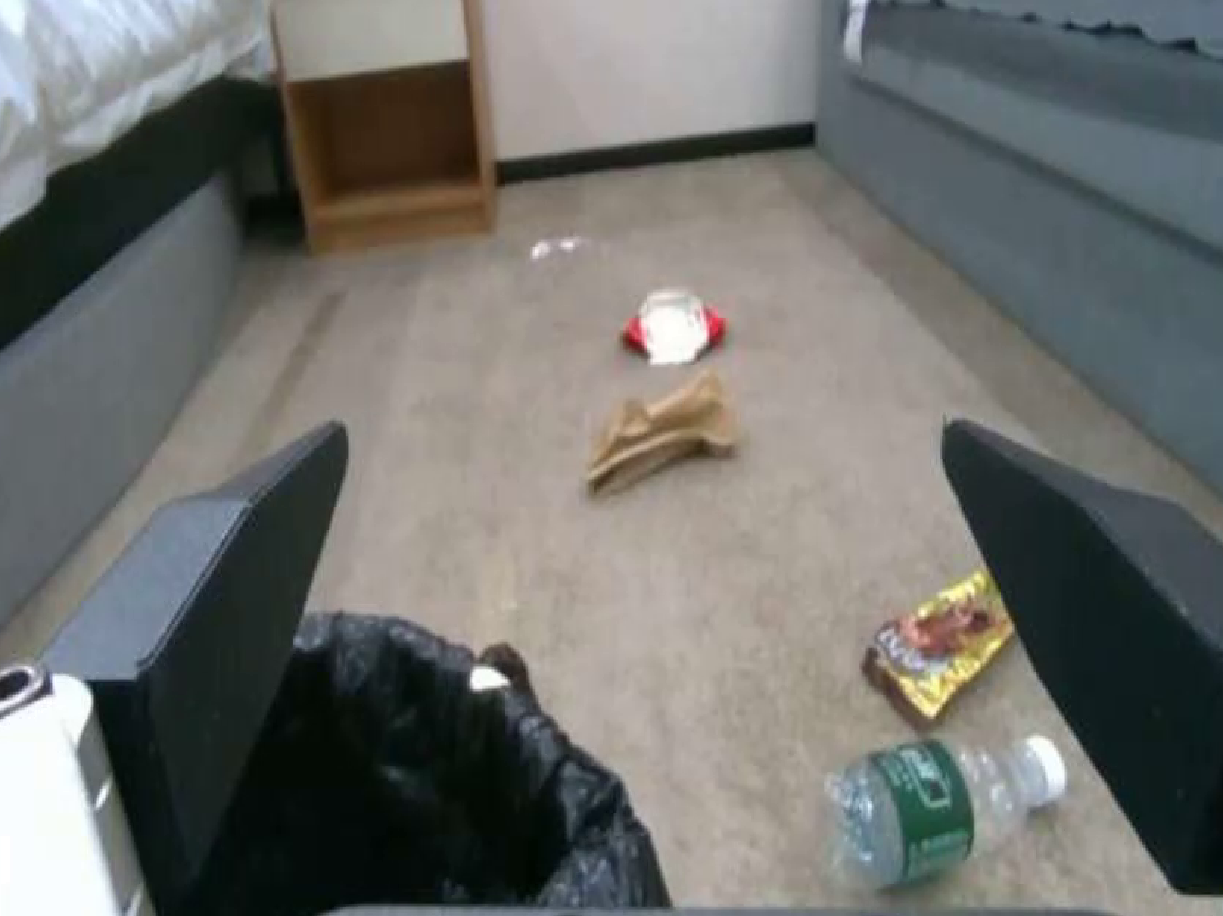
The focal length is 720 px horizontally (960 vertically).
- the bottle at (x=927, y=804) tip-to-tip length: 6.5 inches
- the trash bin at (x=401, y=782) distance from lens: 10.5 inches
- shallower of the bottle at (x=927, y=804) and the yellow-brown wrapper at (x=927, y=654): The bottle
